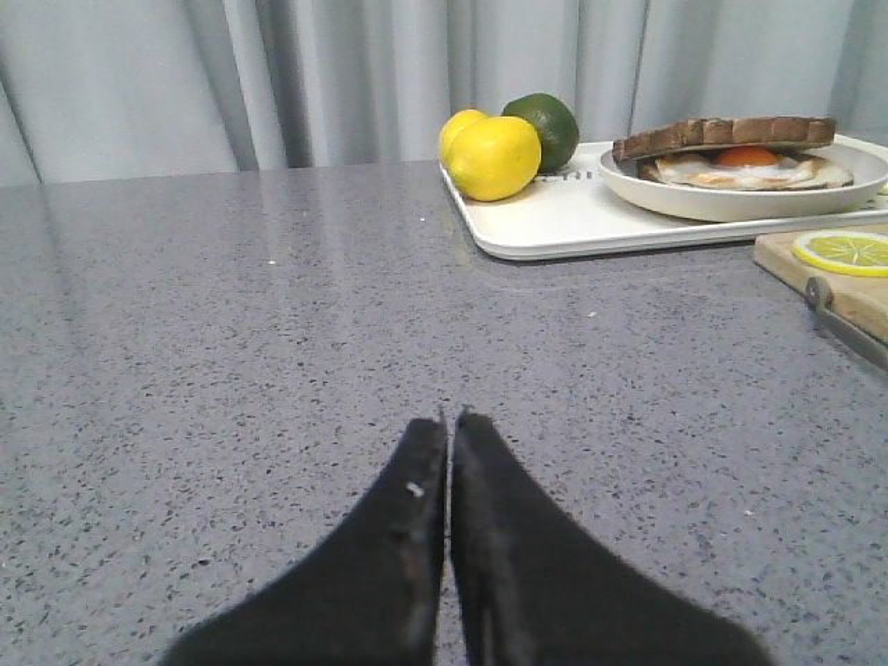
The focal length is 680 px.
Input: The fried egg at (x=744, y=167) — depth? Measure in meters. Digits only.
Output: 0.487
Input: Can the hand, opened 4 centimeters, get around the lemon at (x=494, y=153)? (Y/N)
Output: N
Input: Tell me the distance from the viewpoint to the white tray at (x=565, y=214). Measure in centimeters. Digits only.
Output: 50.4
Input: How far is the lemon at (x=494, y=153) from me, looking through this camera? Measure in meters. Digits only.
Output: 0.512
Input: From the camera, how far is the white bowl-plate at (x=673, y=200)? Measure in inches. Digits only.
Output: 17.7
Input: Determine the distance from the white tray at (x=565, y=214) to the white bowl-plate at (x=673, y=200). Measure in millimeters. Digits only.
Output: 82
